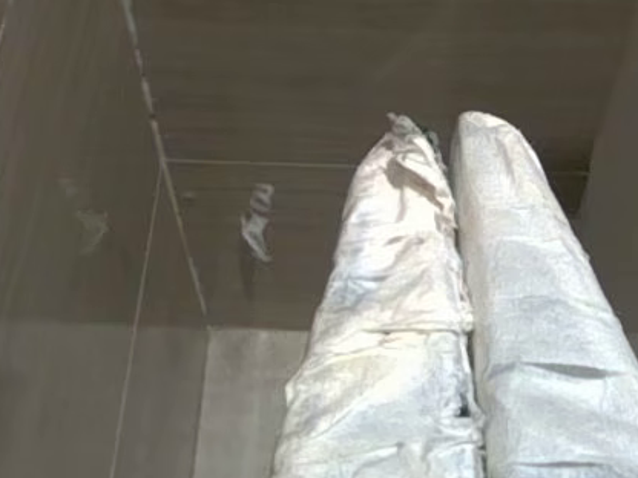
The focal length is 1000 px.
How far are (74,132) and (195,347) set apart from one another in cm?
39.1

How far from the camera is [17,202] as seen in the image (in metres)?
0.495

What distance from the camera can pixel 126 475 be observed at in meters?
0.711

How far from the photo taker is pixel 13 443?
1.645 feet

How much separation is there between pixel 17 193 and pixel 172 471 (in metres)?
0.419

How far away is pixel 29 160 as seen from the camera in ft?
1.651

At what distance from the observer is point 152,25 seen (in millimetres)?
639

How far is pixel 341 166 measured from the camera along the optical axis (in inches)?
30.15

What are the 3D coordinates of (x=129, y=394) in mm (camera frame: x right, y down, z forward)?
(-131, 109, 714)

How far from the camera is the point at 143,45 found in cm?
65.2

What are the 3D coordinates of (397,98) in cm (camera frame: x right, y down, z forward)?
(5.7, -10.0, 69.6)

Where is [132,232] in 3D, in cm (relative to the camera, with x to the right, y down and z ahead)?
(-12.6, -0.6, 69.3)

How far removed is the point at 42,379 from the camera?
54.2 cm

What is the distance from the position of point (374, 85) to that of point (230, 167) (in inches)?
5.63

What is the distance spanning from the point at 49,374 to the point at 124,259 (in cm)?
13.8

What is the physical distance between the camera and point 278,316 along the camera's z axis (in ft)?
3.234
